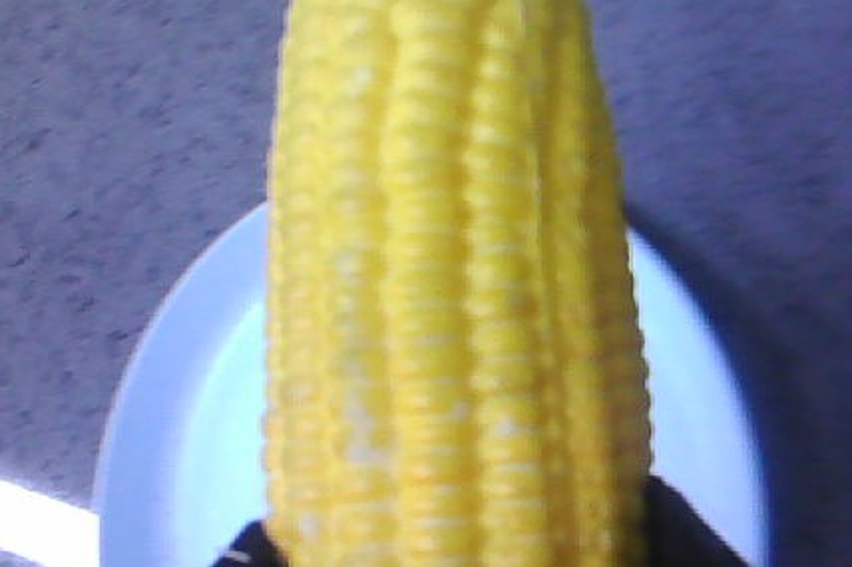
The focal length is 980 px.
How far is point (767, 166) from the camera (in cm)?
24.6
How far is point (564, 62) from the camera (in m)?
0.112
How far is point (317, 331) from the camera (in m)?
0.102
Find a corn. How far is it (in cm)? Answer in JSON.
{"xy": [458, 462], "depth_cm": 9.4}
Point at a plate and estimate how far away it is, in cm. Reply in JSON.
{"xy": [176, 478], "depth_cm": 28.8}
